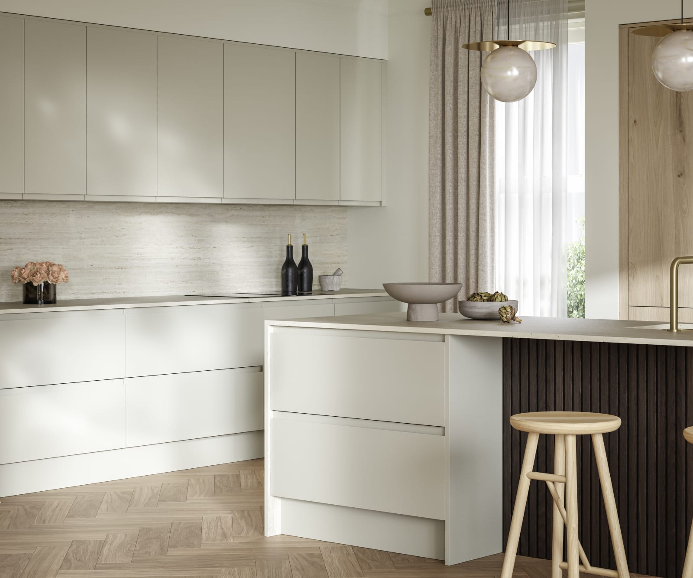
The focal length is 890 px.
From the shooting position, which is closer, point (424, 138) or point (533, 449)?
point (533, 449)

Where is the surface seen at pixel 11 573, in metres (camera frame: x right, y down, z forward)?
(-1.22, 1.03, 3.23)

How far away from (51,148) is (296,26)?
71.2 inches

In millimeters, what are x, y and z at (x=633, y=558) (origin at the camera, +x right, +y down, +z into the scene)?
(1034, 970, 3199)

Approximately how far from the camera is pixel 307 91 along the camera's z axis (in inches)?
222

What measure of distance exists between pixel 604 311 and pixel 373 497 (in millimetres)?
2214

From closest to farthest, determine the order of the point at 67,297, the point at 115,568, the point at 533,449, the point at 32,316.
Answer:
the point at 533,449
the point at 115,568
the point at 32,316
the point at 67,297

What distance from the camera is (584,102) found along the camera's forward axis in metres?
5.23

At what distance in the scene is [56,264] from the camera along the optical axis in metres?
4.73

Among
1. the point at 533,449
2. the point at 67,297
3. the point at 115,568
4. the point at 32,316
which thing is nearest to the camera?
the point at 533,449

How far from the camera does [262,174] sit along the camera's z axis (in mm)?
5473

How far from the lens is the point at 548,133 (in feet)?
17.6

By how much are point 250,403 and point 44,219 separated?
1570 millimetres

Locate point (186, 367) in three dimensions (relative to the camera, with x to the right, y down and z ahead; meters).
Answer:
(-0.88, 0.43, 4.87)

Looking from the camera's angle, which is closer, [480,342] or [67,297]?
[480,342]

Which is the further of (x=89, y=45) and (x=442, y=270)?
(x=442, y=270)

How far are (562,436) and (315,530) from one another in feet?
4.39

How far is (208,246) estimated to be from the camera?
5695 mm

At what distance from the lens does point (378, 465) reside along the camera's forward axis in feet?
11.2

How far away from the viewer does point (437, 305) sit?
12.1ft

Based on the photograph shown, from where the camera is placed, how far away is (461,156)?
18.3ft

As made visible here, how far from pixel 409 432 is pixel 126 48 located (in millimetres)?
2805

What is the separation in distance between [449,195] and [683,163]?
1.44 meters
